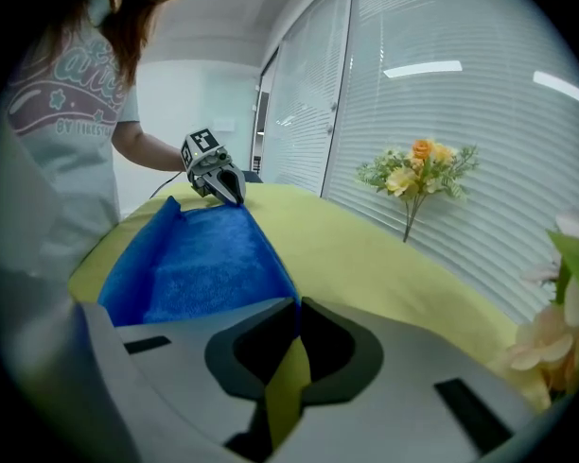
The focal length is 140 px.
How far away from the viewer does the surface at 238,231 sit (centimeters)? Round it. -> approx. 21 centimeters
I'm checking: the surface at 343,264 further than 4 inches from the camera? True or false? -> true
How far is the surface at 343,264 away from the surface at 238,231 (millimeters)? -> approx. 159 millimeters
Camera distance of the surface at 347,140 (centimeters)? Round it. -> approx. 43 centimeters
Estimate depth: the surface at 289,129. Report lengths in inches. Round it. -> approx. 32 inches
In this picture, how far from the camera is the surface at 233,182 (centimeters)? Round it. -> approx. 33 centimeters
